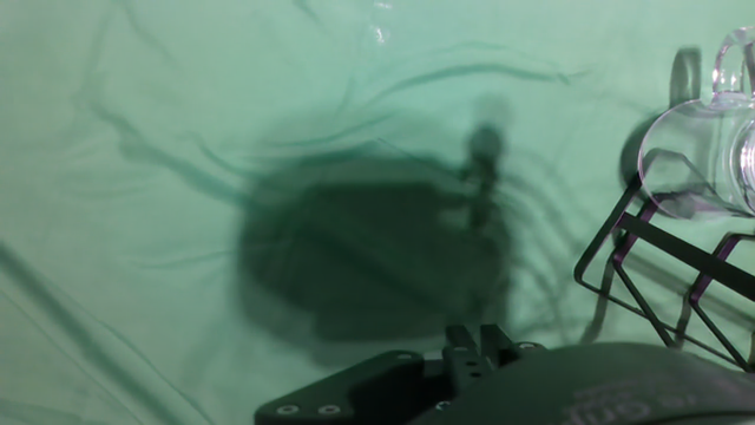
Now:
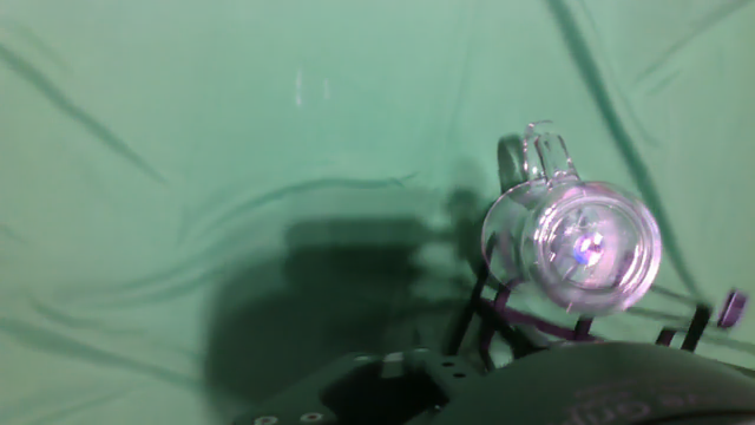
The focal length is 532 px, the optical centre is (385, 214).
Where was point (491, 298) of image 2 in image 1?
[634, 214]
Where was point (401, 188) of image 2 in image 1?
[568, 85]
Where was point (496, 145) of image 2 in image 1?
[673, 56]
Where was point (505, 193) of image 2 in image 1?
[672, 108]
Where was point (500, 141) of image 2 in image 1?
[679, 52]
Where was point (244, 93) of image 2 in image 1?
out of view
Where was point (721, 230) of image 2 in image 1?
out of view
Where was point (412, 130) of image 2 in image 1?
[592, 24]
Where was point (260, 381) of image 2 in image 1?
[393, 256]
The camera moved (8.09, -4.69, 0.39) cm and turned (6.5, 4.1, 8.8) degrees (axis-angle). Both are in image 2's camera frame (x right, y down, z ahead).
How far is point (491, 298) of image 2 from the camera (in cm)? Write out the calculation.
In image 1: (634, 214)
Lens distortion: small
Without the rotation = (634, 214) rotated by (-6.5, -4.1, -8.8) degrees = (591, 239)
Disparity in x = 591 - 491 = 100 px
Pixels from centre = 591 - 385 = 206 px
Depth = (focal length * move right - pixels from centre * move ahead) / disparity = (532 * 8.09 - 206 * 0.39) / 100 = (4303.88 - 80.34) / 100 = 4223.54 / 100 = 42.2 cm
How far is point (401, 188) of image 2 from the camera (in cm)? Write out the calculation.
In image 1: (568, 85)
Lens distortion: small
Without the rotation = (568, 85) rotated by (-6.5, -4.1, -8.8) degrees = (507, 127)
Disparity in x = 507 - 401 = 106 px
Pixels from centre = 507 - 385 = 122 px
Depth = (focal length * move right - pixels from centre * move ahead) / disparity = (532 * 8.09 - 122 * 0.39) / 106 = (4303.88 - 47.58) / 106 = 4256.3 / 106 = 40.2 cm
